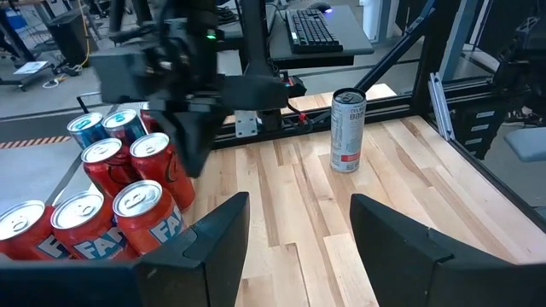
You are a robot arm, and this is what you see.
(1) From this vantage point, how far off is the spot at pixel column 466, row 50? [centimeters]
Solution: 266 centimeters
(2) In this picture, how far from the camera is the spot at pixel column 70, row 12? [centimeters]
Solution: 366 centimeters
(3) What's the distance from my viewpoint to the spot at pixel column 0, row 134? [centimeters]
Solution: 256 centimeters
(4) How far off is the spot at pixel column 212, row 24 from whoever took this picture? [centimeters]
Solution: 25 centimeters
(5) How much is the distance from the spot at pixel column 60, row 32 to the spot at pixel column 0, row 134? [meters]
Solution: 1.57 meters
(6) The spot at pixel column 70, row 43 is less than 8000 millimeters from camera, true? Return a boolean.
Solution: true
